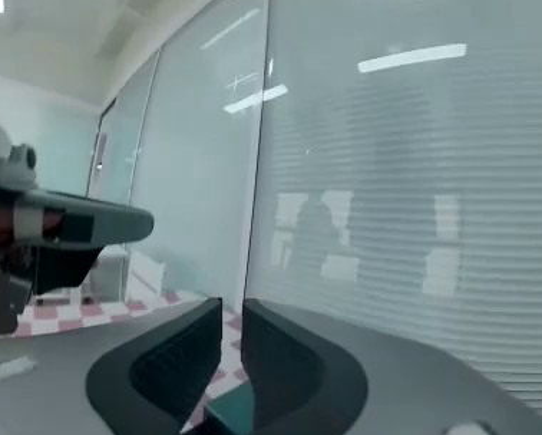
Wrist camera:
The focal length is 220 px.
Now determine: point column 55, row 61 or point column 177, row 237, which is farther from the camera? Point column 55, row 61.
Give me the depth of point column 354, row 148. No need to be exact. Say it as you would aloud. Forty-nine centimetres.
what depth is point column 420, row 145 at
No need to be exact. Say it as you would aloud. Forty-one centimetres.
